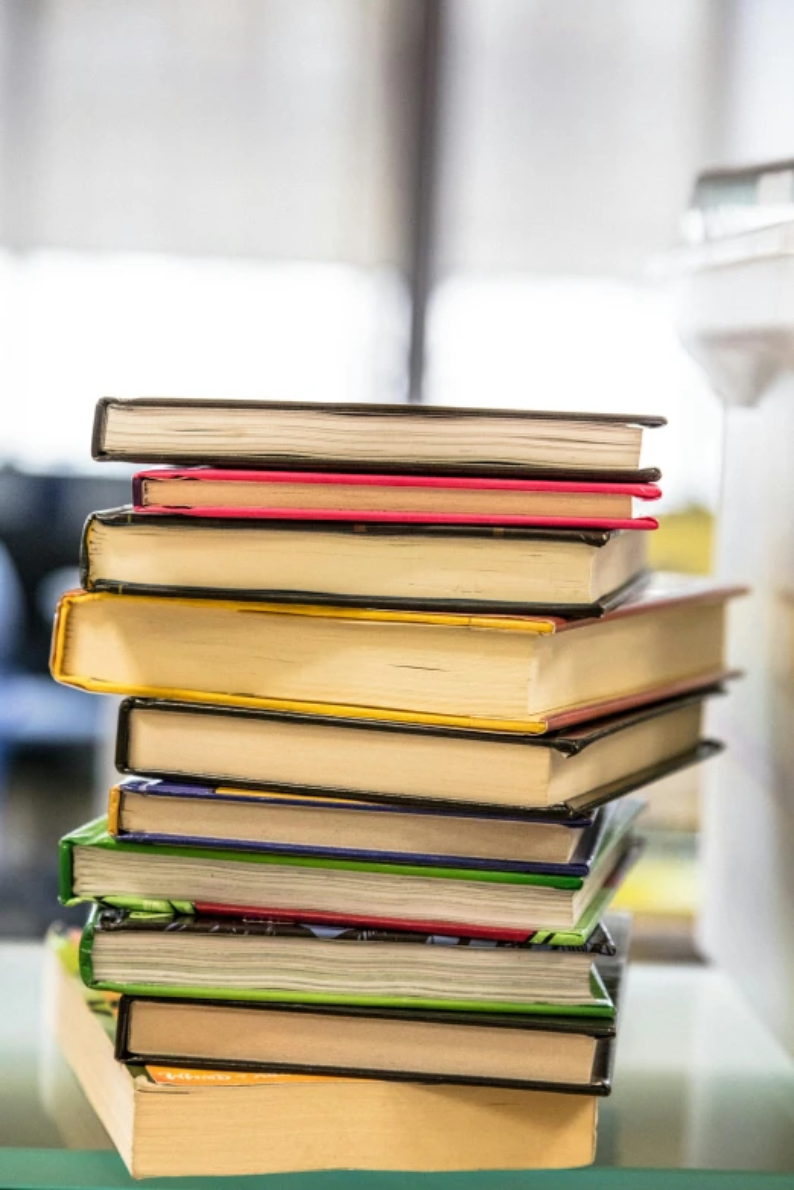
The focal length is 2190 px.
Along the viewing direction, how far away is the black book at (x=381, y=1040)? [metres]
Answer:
0.590 metres, roughly.
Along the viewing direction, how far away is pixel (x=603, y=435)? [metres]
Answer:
0.576 metres, roughly.
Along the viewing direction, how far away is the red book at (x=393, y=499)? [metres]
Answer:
0.584 metres, roughly.
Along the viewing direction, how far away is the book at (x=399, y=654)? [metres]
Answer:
0.583 metres, roughly.
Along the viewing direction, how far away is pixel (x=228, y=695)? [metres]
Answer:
0.596 metres, roughly.
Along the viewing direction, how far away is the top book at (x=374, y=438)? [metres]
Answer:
0.580 metres, roughly.
